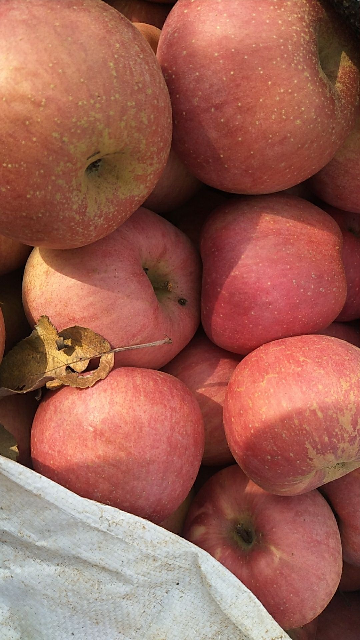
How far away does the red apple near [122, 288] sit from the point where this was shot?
I'd say 0.313 m.
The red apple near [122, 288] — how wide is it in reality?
0.078 m or so.
